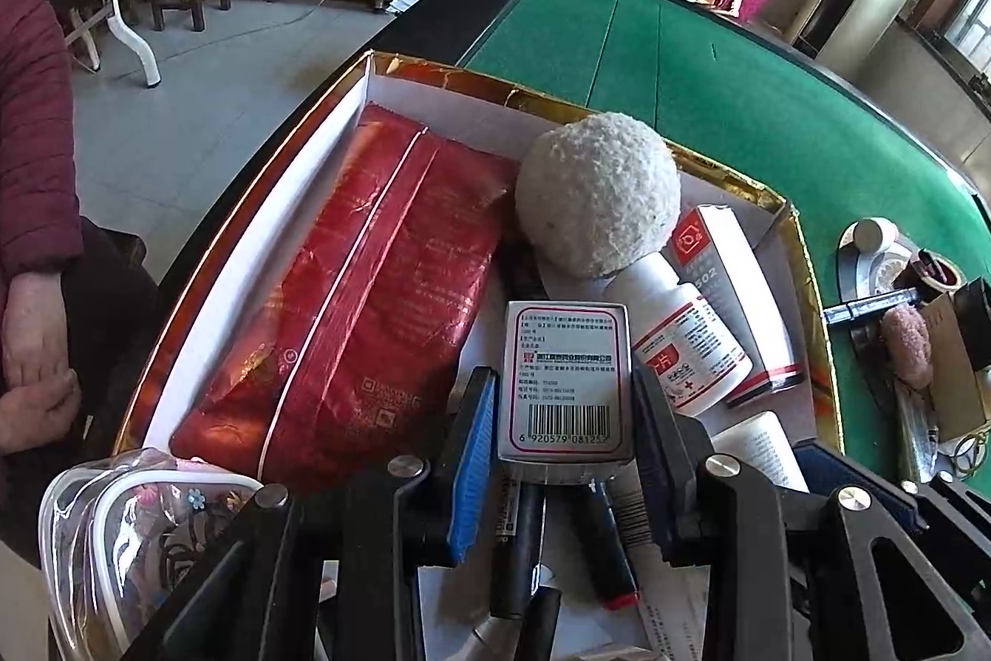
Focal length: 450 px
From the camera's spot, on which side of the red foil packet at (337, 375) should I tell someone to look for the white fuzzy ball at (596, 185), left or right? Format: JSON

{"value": "right"}

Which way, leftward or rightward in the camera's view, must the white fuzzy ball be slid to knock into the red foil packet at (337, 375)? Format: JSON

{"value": "leftward"}

